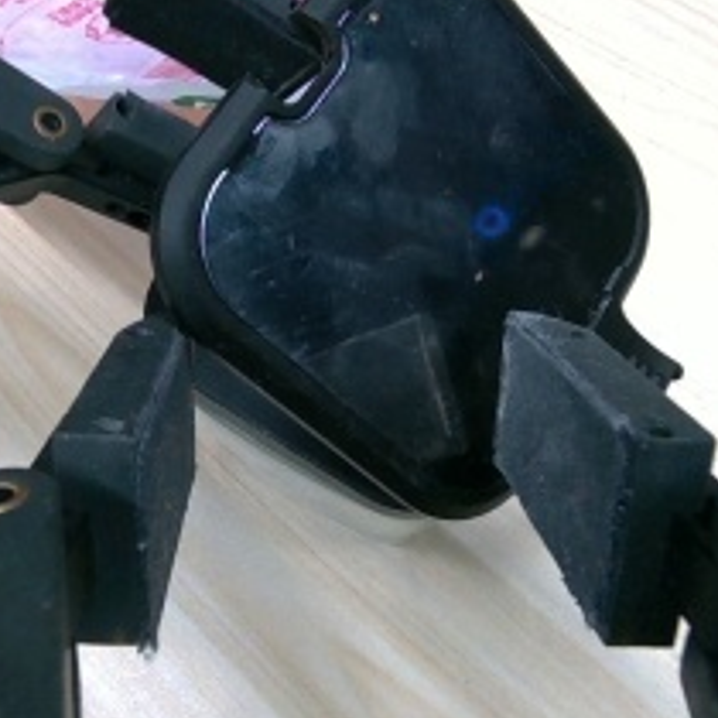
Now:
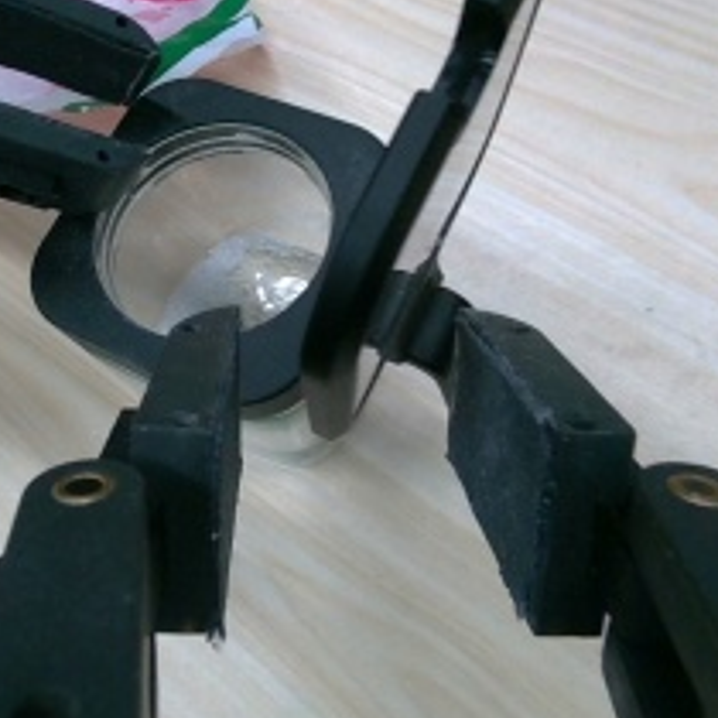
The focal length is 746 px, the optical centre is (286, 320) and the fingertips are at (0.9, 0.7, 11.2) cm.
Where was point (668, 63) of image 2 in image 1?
out of view
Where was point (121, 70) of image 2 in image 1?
[278, 65]
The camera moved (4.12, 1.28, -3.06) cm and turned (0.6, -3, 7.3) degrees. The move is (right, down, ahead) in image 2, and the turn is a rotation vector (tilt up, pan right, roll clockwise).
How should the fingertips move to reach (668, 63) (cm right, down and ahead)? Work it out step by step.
Match in image 1: out of view, so can't triangulate
Depth by eye ≈ 26.1 cm
Right of the camera ≈ 13.5 cm
Down from the camera ≈ -9.1 cm
From the fingertips = (right, down, depth) − fingertips = (13.5, -9.1, 26.1) − (0.9, 0.7, 11.2) = (12.6, -9.8, 14.9) cm
Between the fingers? no
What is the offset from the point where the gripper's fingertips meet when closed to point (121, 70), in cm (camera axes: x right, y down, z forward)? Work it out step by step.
Match in image 1: (278, 65)
Lens distortion: small
With the camera's turn undone = (278, 65) rotated by (-0.6, 3, -7.3) degrees = (285, 74)
Parallax in x = 285 − 121 = 164 px
Pixels from centre = 285 − 286 = -1 px
Depth = (focal length × move right − pixels from centre × move ahead) ÷ parallax = (746 × 4.12 − (-1) × (-3.06)) ÷ 164 = (3073.52 − 3.06) ÷ 164 = 3070.46 ÷ 164 = 18.7 cm
Right of the camera = (x − centre x) × depth ÷ focal length = (121 − 286) × 18.7 ÷ 746 = -4.1 cm
Down from the camera = (y − centre y) × depth ÷ focal length = (70 − 320) × 18.7 ÷ 746 = -6.3 cm
From the fingertips = (right, down, depth) − fingertips = (-4.1, -6.3, 18.7) − (0.9, 0.7, 11.2) = (-5.0, -7.0, 7.5) cm
Between the fingers? no
